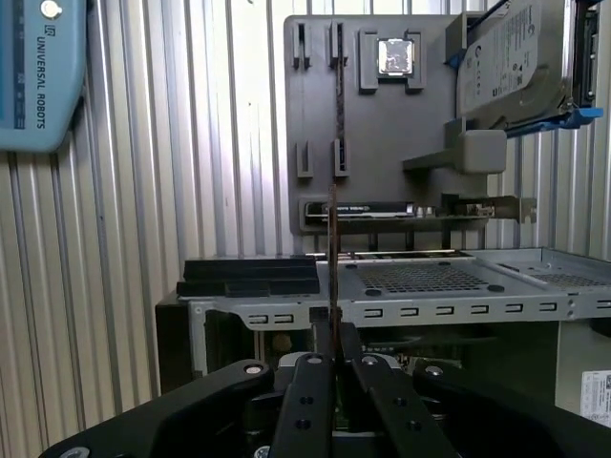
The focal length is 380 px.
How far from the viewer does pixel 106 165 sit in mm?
373

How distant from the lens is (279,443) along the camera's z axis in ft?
0.238

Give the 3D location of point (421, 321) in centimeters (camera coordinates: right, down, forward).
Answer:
(7.0, 5.3, 22.9)

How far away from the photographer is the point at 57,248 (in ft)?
1.246

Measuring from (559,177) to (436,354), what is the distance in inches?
9.12

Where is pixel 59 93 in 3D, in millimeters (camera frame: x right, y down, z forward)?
(-222, -125, 335)

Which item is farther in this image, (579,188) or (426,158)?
(579,188)

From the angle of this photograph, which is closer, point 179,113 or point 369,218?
point 369,218

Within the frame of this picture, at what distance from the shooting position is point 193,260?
255mm

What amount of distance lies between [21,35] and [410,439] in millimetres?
433

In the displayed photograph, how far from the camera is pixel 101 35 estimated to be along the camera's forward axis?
36.2cm

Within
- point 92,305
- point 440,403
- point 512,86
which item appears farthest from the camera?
point 92,305

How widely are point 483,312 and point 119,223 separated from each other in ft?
1.118

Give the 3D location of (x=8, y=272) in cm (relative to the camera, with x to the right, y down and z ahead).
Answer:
(-30.4, 4.0, 38.1)

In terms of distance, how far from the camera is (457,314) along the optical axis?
0.754 ft

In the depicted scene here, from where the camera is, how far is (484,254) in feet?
1.305

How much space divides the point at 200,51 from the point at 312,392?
36.7 centimetres

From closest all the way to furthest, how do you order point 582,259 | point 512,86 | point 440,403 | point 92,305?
point 440,403 < point 512,86 < point 582,259 < point 92,305

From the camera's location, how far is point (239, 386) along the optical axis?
0.331 ft

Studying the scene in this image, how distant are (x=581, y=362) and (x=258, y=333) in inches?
10.41

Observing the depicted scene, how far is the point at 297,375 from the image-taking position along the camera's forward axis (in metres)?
0.104

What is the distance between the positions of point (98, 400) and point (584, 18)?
0.530m

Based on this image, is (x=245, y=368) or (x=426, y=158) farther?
(x=426, y=158)
